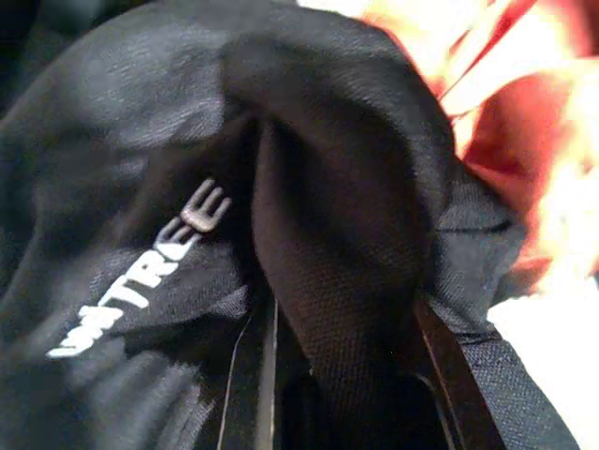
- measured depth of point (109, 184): 10.4 centimetres
